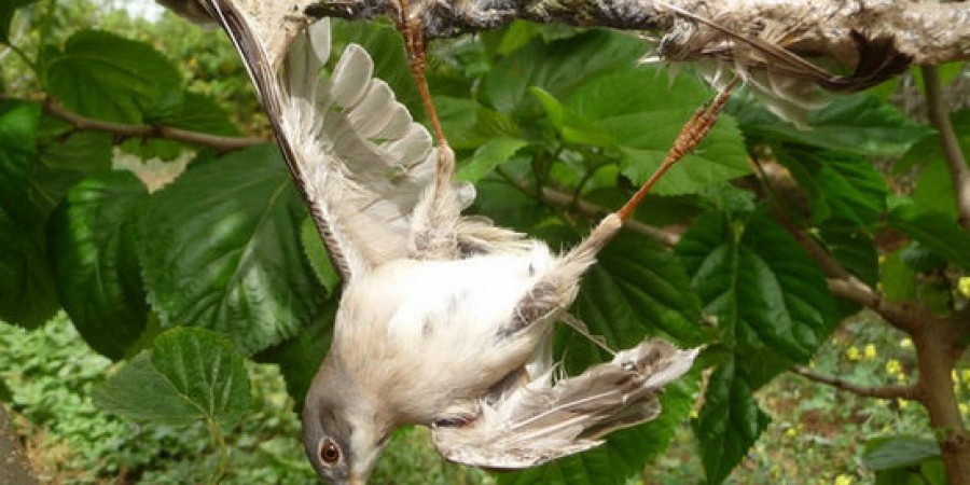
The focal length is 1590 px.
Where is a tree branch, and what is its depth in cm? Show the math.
Pixel: (149, 129)
Edges: (0, 99), (265, 142)
Size in pixels = sqrt((265 - 0)^2 + (142 - 99)^2) = 268 px
Real size: about 9.0 cm
Depth = focal length * real size / size in pixels = 1590 * 9.0 / 268 = 53.4 cm
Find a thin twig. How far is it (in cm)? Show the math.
Pixel: (858, 388)
Edges: (791, 371), (916, 397)
Size in pixels = sqrt((916 - 791)^2 + (397 - 371)^2) = 128 px
Real size: about 4.3 cm
Depth = focal length * real size / size in pixels = 1590 * 4.3 / 128 = 53.4 cm
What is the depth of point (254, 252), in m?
0.475
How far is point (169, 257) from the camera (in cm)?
46.8
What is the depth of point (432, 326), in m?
0.413
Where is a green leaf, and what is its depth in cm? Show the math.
Pixel: (229, 251)
Edges: (205, 165), (259, 348)
Size in pixels = sqrt((259 - 205)^2 + (348 - 165)^2) = 191 px
Real size: about 5.7 cm
Depth = focal length * real size / size in pixels = 1590 * 5.7 / 191 = 47.5 cm
